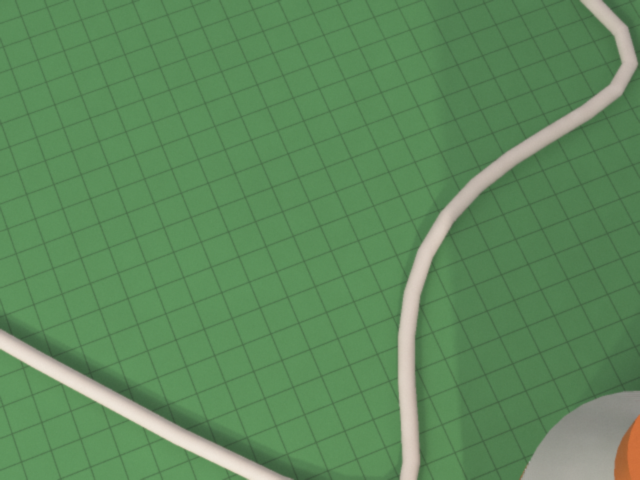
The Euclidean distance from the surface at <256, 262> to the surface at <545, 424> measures 4.1in.
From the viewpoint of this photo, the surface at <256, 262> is 17.5in away.
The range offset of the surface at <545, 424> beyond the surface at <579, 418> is 4.8in.
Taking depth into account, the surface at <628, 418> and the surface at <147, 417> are 7.0in apart.
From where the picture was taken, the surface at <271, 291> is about 17.3in away.
